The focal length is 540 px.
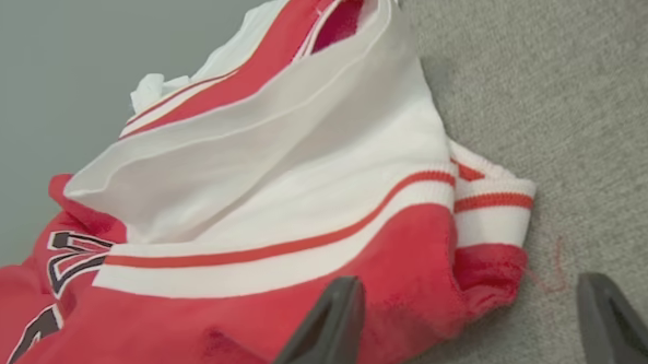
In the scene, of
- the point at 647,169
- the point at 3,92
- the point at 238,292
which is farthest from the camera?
the point at 3,92

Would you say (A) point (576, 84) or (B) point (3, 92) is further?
(B) point (3, 92)

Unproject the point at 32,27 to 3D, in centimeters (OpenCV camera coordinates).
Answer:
(-31.2, -16.6, 68.7)

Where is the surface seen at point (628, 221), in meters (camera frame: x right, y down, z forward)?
(0.063, 0.007, 0.102)

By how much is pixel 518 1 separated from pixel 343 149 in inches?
2.87

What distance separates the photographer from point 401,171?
138 millimetres

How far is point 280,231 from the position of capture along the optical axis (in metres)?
0.154

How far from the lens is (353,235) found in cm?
13.6

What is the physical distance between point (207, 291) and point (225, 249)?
13 millimetres

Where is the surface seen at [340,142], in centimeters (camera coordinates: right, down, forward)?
(0.5, -1.1, 16.0)

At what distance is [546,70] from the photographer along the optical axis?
0.141 m

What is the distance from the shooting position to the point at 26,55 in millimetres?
711

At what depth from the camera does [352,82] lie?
15.4cm

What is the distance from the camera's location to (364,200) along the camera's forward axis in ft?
0.467

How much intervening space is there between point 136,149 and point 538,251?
129mm

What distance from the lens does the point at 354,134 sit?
0.522 ft

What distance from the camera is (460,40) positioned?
17.7 centimetres

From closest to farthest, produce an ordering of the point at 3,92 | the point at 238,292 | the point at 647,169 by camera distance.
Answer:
the point at 647,169
the point at 238,292
the point at 3,92

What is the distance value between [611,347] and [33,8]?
72.3cm

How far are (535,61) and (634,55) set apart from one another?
2.8cm

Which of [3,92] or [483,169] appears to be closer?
[483,169]

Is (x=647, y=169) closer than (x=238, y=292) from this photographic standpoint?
Yes
